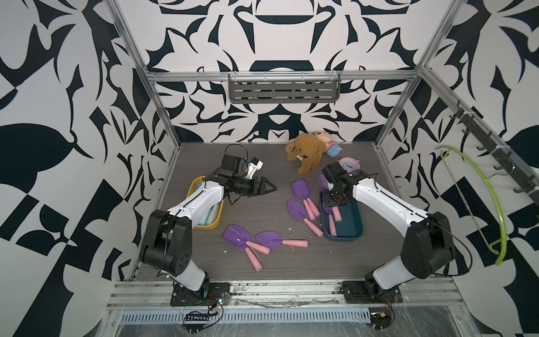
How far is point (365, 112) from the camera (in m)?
1.132
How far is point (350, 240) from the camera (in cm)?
88.0
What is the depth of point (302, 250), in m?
0.855
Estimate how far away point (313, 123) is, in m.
1.184
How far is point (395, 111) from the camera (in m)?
1.093
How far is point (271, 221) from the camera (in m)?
0.935
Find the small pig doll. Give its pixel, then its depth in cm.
(333, 149), 111.9 cm
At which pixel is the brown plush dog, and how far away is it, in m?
(308, 149), 0.970 m
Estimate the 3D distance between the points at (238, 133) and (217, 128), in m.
0.117
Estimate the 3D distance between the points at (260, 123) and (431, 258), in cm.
92.5
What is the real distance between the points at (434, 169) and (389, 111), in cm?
39.5
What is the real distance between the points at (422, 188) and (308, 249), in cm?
57.5
